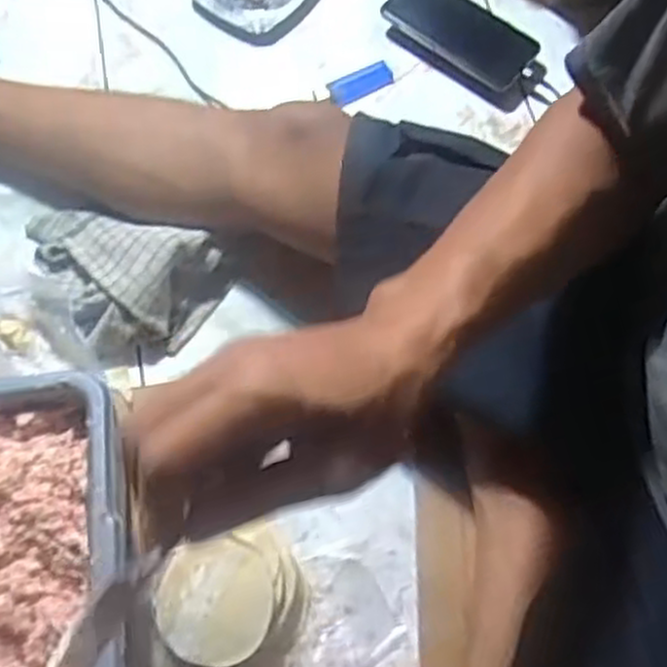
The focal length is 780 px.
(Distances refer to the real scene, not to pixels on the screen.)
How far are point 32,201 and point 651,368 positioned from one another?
0.552 m

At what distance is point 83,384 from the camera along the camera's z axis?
53.7 centimetres

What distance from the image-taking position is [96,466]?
20.55 inches

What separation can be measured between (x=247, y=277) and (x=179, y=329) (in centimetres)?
7.1

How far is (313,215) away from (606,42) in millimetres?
287

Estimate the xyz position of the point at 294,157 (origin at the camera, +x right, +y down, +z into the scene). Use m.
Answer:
(-0.031, -0.141, 0.616)

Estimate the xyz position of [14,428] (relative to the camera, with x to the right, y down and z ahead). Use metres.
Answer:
(-0.208, 0.060, 0.552)

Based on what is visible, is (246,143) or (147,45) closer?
(246,143)

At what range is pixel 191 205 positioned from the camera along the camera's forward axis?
65.8cm

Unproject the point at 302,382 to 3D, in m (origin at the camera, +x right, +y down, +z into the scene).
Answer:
(-0.011, 0.019, 0.316)

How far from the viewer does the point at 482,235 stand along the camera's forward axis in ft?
1.290

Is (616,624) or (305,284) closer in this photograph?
(616,624)

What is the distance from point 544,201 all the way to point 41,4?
640 mm

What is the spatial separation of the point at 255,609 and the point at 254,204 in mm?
299

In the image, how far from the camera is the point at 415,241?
567 mm

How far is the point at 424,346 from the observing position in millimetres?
345

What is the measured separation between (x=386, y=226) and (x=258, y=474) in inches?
11.12

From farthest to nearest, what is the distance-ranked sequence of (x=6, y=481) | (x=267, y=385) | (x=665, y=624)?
1. (x=6, y=481)
2. (x=665, y=624)
3. (x=267, y=385)

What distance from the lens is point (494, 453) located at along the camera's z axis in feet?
1.786

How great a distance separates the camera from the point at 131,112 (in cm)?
67.7

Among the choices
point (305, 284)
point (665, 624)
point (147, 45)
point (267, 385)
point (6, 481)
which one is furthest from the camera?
point (147, 45)

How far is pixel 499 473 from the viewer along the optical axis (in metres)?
0.550
